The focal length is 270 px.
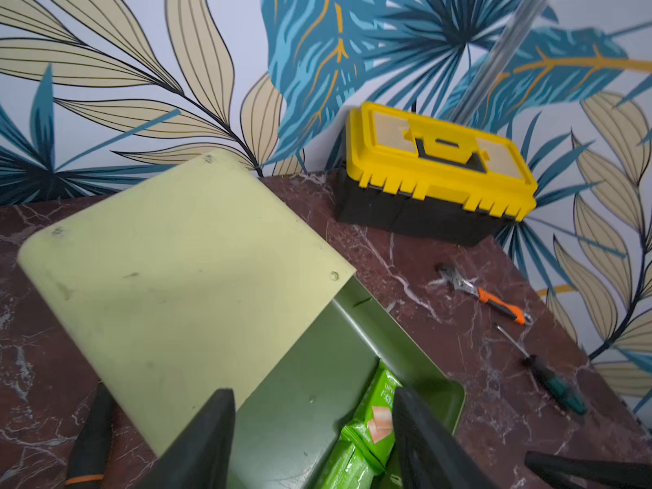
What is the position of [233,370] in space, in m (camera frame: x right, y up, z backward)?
(-0.064, -0.081, -0.186)

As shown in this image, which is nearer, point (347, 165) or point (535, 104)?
point (347, 165)

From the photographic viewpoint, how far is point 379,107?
1.721 feet

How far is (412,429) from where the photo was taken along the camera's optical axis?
7.8 cm

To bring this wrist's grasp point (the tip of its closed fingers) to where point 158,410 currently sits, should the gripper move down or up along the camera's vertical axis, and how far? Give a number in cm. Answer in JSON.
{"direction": "down", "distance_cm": 4.7}

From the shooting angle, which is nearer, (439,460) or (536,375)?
(439,460)

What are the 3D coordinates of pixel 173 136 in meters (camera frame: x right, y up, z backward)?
(-0.269, 0.177, -0.467)

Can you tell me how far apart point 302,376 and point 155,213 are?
0.636ft

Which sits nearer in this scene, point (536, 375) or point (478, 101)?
point (536, 375)

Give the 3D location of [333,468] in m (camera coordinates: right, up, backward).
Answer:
(0.005, -0.181, -0.237)

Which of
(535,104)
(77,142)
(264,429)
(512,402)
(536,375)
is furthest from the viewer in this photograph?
(535,104)

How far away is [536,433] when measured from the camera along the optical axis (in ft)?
1.50

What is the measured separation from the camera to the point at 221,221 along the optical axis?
24.2 cm

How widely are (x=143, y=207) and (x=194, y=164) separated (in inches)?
2.55

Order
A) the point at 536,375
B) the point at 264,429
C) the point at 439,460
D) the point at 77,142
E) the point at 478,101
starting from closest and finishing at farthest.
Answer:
the point at 439,460 → the point at 264,429 → the point at 77,142 → the point at 536,375 → the point at 478,101

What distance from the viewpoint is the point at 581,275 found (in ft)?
1.99

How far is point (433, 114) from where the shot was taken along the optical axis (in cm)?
72.5

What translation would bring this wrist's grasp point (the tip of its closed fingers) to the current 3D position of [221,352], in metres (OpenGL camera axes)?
(-0.069, -0.021, -0.094)

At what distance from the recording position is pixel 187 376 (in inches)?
6.94

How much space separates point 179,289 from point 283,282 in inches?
3.15

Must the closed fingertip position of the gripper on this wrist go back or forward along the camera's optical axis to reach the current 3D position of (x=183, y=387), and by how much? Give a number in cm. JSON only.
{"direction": "forward", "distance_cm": 7.8}

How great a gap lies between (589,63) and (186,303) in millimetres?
760

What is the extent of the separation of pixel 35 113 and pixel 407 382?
0.58 m

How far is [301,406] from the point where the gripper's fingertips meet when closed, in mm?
186

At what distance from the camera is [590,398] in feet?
1.71

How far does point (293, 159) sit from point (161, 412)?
542 mm

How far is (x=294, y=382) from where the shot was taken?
26.1 centimetres
